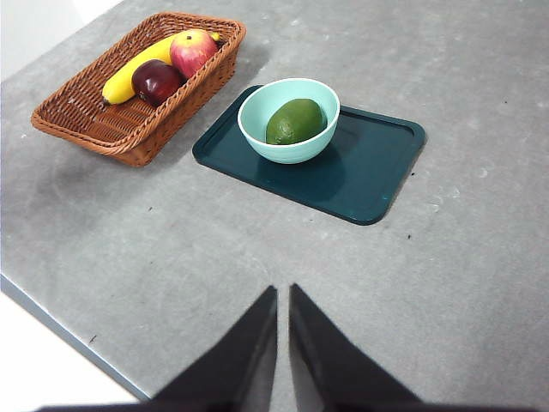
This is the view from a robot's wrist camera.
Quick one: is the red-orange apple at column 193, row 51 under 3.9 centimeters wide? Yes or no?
no
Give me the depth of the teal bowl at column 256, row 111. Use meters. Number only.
0.467
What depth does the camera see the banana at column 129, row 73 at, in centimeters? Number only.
57.0
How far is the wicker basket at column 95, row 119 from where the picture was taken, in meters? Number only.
0.582
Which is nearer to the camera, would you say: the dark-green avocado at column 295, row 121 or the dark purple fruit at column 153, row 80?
dark-green avocado
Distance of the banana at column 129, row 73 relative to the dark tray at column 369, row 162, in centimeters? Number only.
37.3
